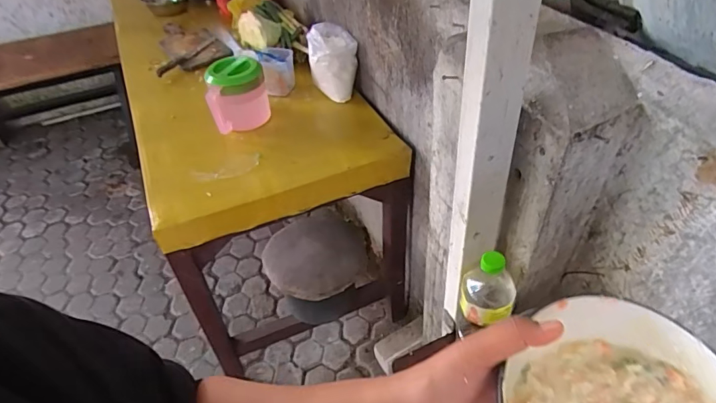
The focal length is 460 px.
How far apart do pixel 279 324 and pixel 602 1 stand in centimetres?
119.2

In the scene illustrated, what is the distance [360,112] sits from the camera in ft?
4.220

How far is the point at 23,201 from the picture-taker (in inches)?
89.74

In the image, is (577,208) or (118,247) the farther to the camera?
(118,247)

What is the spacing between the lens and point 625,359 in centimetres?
32.8

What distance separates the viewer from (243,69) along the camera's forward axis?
3.681 ft

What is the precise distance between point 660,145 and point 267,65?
100.2cm

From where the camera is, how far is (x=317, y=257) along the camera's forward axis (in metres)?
1.264

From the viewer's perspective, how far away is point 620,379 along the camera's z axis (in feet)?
1.024

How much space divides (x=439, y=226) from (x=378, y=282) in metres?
0.661

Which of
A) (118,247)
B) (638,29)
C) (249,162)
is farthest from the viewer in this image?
(118,247)

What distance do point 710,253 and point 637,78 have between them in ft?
0.719

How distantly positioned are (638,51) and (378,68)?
0.731 metres

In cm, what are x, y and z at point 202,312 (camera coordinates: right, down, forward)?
(-38.6, 27.6, 116.4)

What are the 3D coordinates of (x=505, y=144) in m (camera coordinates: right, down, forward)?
(0.177, -0.069, 0.547)

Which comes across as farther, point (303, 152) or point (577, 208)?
point (303, 152)

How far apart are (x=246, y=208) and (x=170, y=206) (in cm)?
17.0

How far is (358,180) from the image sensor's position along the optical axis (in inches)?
44.49

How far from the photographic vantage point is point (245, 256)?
1.939 m

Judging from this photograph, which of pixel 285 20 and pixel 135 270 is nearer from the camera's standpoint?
pixel 285 20

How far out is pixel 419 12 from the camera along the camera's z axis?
93.3 cm

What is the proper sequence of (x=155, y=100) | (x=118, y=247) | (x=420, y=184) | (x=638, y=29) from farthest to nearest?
(x=118, y=247) → (x=155, y=100) → (x=420, y=184) → (x=638, y=29)

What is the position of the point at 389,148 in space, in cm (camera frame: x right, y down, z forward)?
(7.9, -13.3, 114.8)
